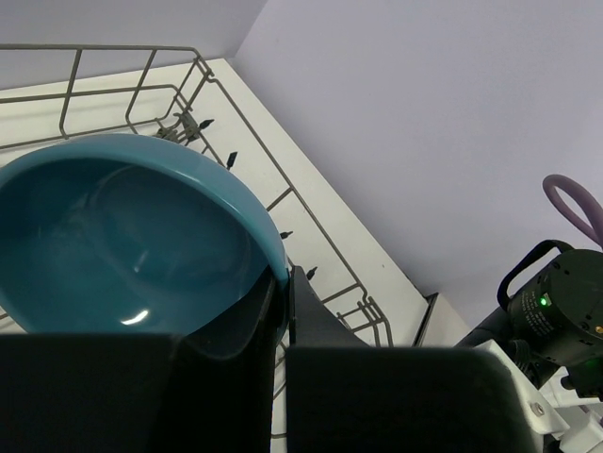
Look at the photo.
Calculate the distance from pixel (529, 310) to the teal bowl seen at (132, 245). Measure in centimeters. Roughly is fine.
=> 23 cm
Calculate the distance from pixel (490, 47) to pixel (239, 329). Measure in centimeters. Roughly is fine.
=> 68 cm
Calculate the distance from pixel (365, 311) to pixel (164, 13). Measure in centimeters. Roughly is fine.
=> 58 cm
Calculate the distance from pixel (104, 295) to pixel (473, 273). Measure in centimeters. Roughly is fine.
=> 77 cm
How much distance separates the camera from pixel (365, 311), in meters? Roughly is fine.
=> 0.65 m
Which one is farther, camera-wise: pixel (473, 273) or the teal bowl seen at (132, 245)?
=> pixel (473, 273)
